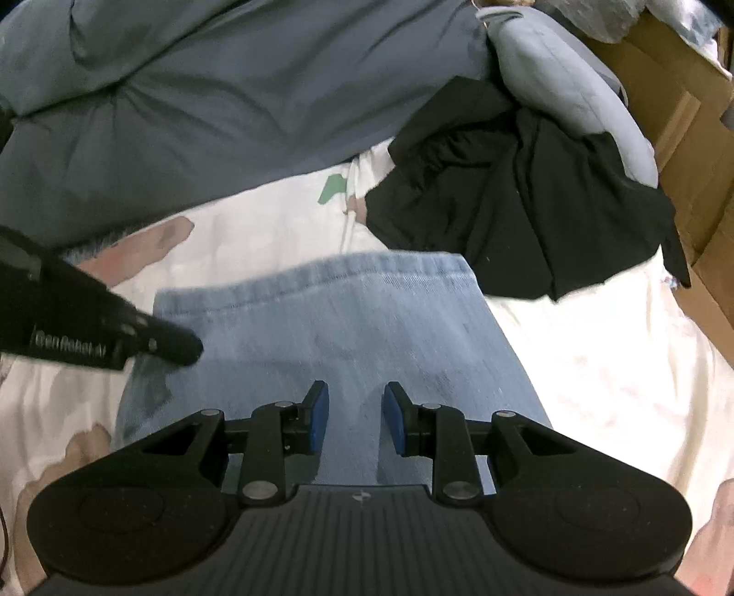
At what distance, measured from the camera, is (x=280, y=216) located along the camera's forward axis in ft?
1.159

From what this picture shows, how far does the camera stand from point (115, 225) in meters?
0.361

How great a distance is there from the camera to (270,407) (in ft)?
0.314

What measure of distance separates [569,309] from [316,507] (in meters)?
0.264

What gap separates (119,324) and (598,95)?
410mm

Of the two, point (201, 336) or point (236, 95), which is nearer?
point (201, 336)

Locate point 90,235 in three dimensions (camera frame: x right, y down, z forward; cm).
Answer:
(-37.3, -10.6, 35.5)

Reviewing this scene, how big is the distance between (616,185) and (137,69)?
19.53 inches

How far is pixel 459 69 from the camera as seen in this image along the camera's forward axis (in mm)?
306

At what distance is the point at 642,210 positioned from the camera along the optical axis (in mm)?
214

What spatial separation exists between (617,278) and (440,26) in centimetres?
32.9

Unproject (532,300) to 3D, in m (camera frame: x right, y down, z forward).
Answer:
(0.129, -0.009, 0.238)

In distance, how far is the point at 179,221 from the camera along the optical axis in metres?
0.366

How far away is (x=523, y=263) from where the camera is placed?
8.74 inches

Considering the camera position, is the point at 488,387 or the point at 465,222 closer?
the point at 488,387

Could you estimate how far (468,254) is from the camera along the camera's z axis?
0.788 feet

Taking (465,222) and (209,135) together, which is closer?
(465,222)
